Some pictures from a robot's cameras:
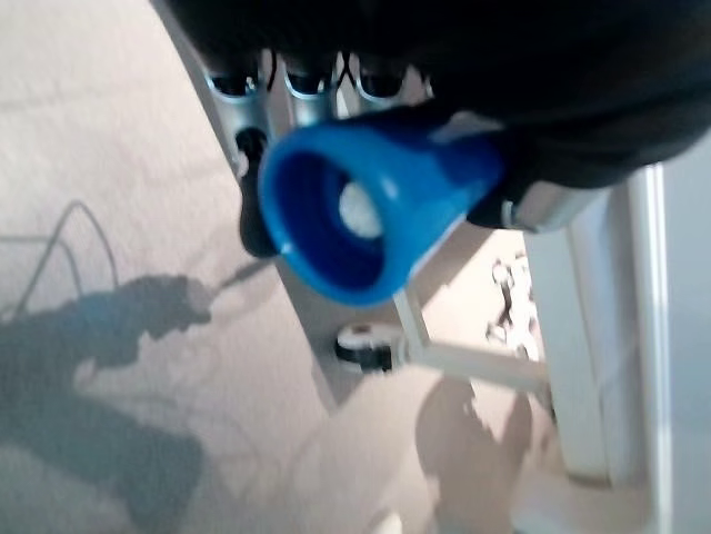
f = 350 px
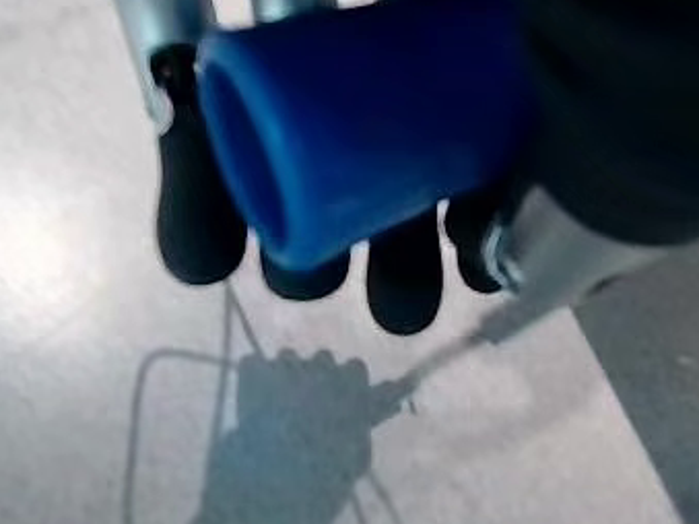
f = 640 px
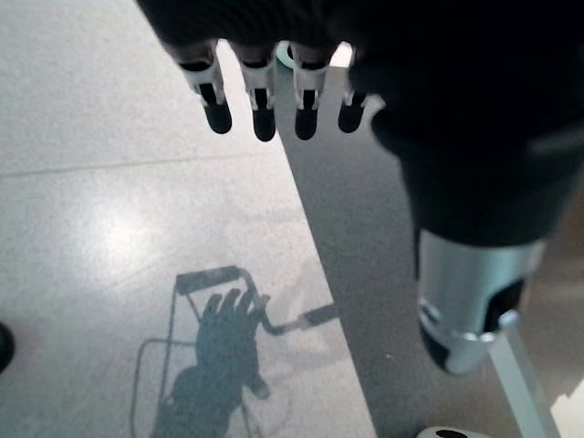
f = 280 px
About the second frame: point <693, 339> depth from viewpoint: 18.8 in
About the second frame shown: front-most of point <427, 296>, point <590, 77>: point <590, 77>
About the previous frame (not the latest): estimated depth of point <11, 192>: 15.0 in
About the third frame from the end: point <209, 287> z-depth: 21.1 in
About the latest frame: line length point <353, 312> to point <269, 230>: 7.8 in
